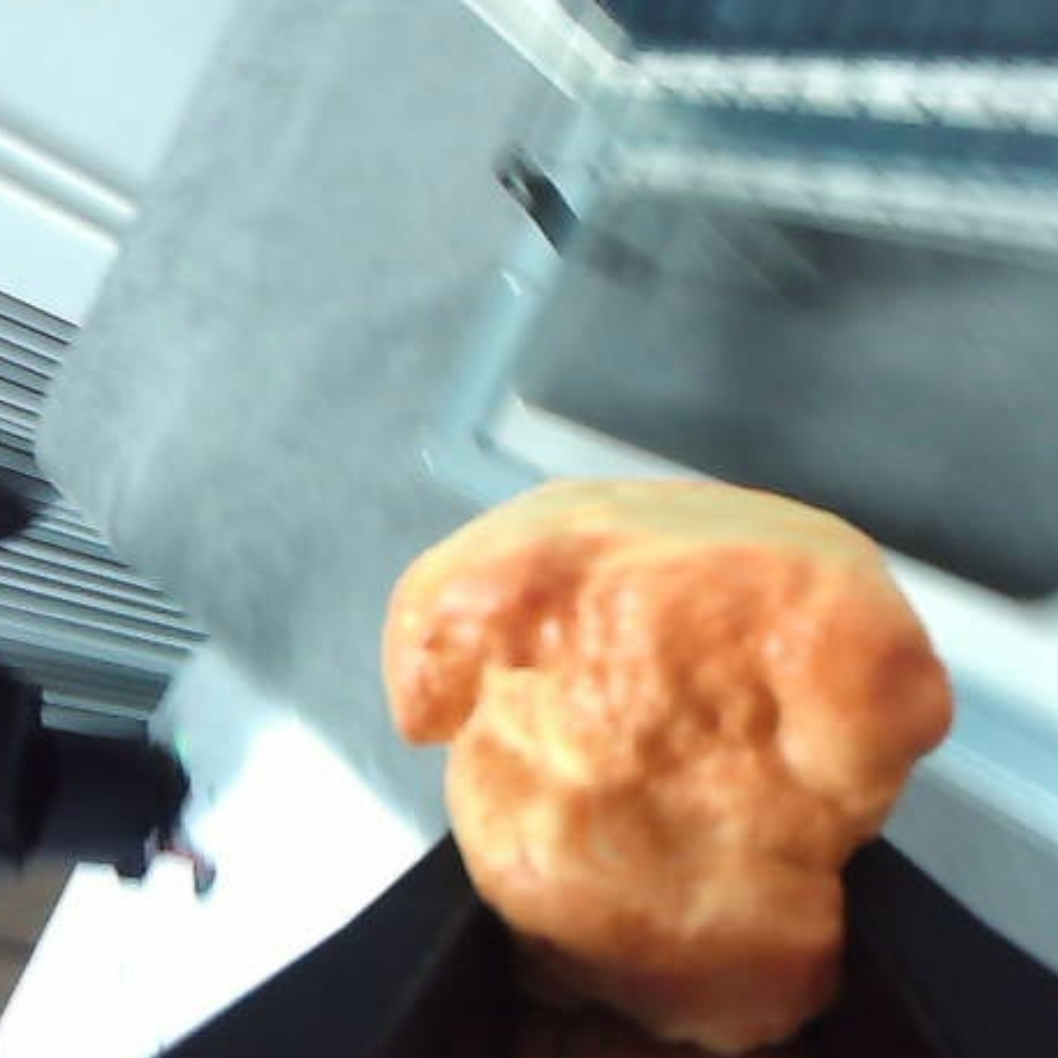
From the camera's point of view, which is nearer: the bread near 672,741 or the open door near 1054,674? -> The bread
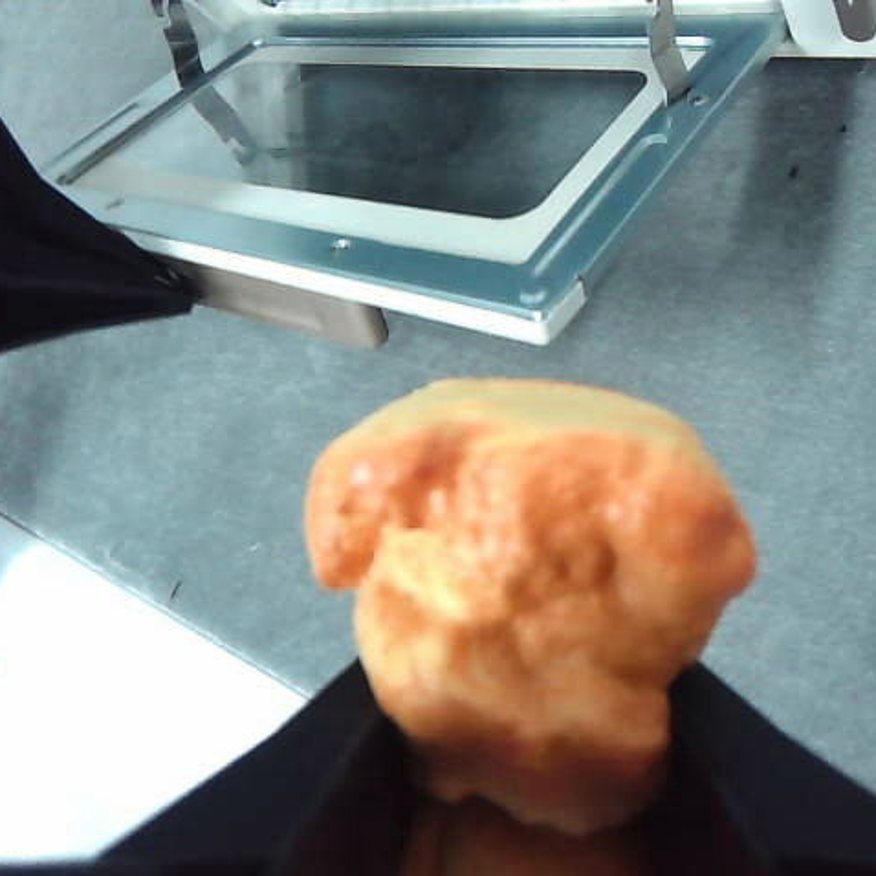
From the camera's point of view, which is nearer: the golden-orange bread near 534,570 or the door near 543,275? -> The golden-orange bread
